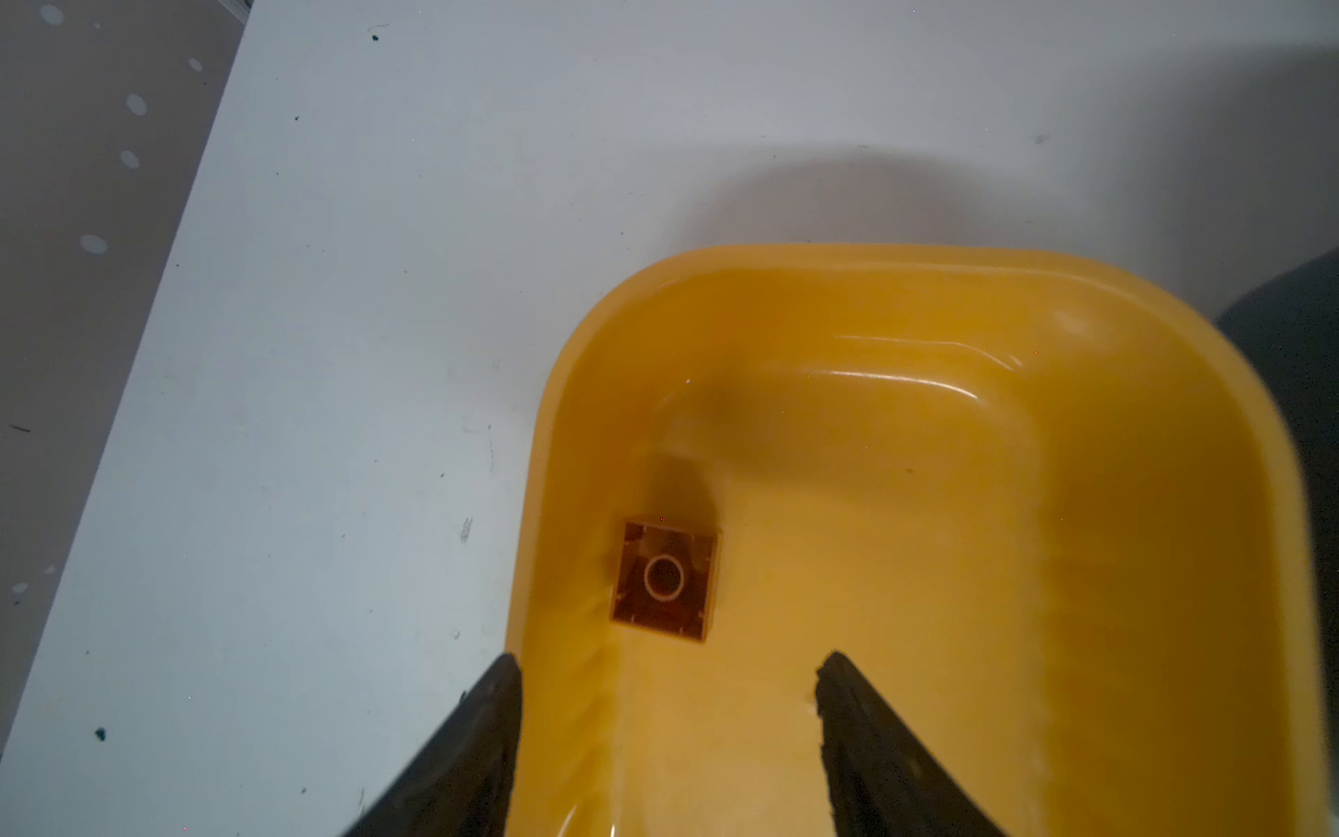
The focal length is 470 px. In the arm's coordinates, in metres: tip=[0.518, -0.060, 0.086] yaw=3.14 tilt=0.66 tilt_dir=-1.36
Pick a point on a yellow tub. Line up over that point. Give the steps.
Yellow tub: pixel (978, 455)
Going straight down, the gripper lands at: (692, 614)
Error right in the image ≈ 0.096 m
Error up in the image ≈ 0.046 m
Image right, in the arm's axes = (cos(yaw), sin(yaw)) = (cos(3.14), sin(3.14)) = (-1.000, 0.002)
Image up, in the arm's axes = (-sin(yaw), cos(yaw)) = (-0.002, -1.000)
Move = error right * image right + error up * image up = 0.096 * (-1.000, 0.002) + 0.046 * (-0.002, -1.000) = (-0.096, -0.046) m
New position = tip + move = (0.518, -0.060) + (-0.096, -0.046) = (0.422, -0.106) m
Length of the move = sqrt((-0.096)^2 + (-0.046)^2) = 0.106 m
Lined up already (within 0.02 m)? 0.106 >= 0.02, so no
